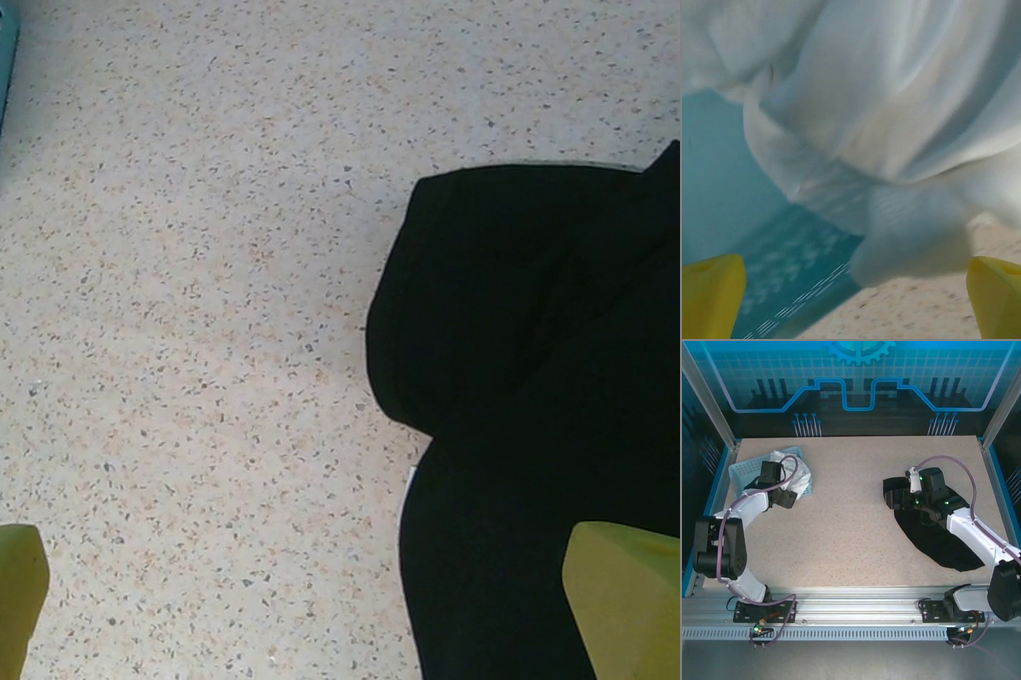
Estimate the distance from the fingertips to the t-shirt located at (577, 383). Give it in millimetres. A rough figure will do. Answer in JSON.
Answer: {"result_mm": 126}
